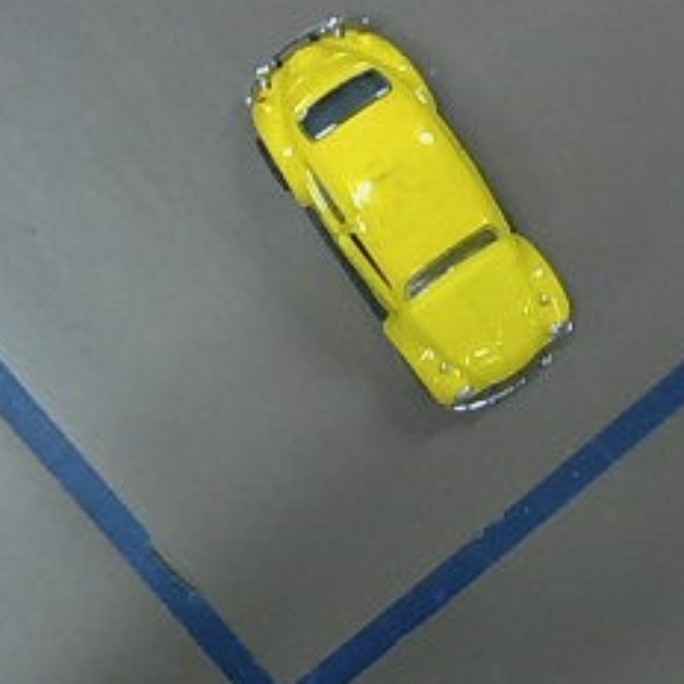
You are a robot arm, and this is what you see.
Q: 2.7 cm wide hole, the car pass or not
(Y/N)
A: N.
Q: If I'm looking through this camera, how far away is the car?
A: Approx. 35.3 cm.
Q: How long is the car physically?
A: Approx. 10.8 cm.
